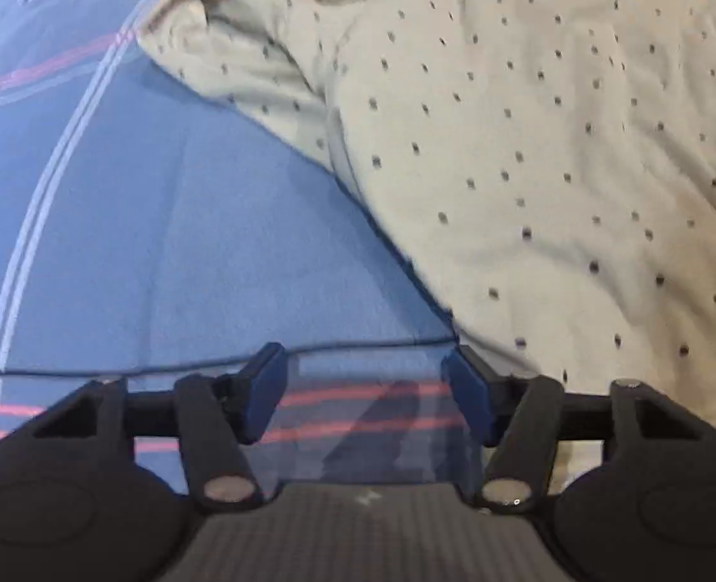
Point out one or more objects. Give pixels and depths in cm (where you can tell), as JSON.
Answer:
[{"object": "thin black cable", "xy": [45, 373]}, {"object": "blue striped bedsheet", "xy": [159, 225], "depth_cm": 23.8}]

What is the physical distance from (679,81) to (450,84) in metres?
0.16

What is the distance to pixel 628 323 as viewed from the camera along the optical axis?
0.582ft

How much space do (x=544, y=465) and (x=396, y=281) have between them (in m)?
0.14

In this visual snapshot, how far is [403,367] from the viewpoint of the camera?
0.617ft

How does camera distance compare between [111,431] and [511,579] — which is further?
[111,431]

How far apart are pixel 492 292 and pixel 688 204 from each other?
0.12 meters

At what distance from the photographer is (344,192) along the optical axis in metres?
0.23

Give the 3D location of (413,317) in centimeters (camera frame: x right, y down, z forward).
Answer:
(2.3, 1.1, 19.8)

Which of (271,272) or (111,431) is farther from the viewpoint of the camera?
(271,272)

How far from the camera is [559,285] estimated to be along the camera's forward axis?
7.46 inches

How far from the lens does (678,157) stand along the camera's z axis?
0.21 meters

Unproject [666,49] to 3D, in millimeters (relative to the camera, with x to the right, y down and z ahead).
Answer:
(219, -164, 252)

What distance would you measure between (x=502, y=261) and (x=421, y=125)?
8.9 centimetres

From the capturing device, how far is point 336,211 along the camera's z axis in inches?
9.03

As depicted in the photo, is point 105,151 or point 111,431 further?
point 105,151

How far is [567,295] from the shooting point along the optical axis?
18.7cm

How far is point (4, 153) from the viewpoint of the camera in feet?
0.98
